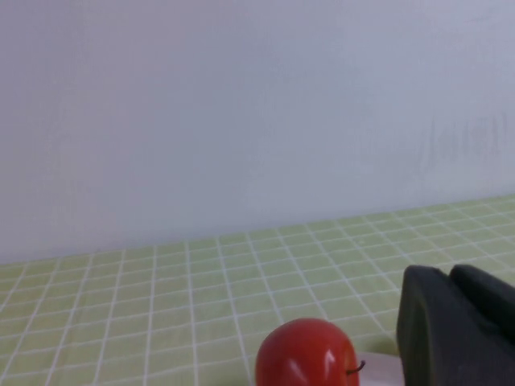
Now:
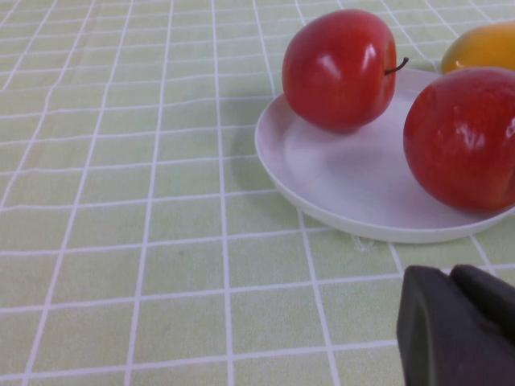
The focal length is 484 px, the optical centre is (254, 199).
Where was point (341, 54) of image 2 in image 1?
[305, 363]
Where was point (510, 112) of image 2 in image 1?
out of view
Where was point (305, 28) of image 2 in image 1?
[274, 332]
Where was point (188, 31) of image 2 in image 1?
[169, 315]
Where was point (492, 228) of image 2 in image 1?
out of view
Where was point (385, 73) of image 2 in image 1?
[346, 373]
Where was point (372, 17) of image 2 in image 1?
[327, 322]
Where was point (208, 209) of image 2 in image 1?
out of view
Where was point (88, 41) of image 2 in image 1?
[75, 335]
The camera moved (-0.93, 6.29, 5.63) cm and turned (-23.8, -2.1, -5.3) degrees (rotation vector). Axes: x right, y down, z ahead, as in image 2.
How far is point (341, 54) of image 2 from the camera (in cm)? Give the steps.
Match in image 1: (305, 363)
Lens distortion: small
Corrected for the turn = (305, 363) rotated by (23.8, 2.1, 5.3) degrees = (315, 161)
Shift in y = 161 - 54 = 107 px
Pixels from centre = 161 - 199 = -38 px
Depth = (focal length * move down - pixels from centre * move ahead) / shift = (484 * 6.29 - (-38) * 5.63) / 107 = (3044.36 - (-213.94)) / 107 = 3258.3 / 107 = 30.5 cm
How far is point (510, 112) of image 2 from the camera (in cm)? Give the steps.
Match in image 1: out of view, so can't triangulate
Estimated depth ~ 24.6 cm
